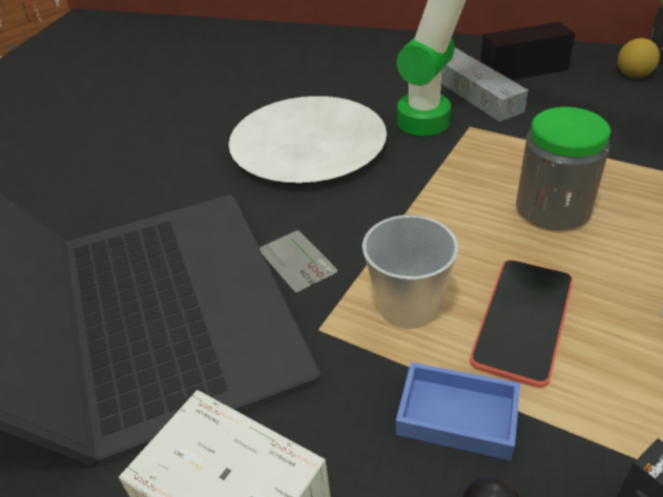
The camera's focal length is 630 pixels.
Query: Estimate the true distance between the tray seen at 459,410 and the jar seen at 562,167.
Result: 10.9 in
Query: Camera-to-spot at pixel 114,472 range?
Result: 20.8 in
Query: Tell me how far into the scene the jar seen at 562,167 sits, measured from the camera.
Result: 25.7 in
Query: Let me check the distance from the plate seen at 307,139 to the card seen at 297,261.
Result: 9.6 in
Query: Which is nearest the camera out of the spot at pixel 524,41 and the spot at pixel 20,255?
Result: The spot at pixel 20,255
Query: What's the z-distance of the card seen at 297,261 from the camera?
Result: 27.7 in
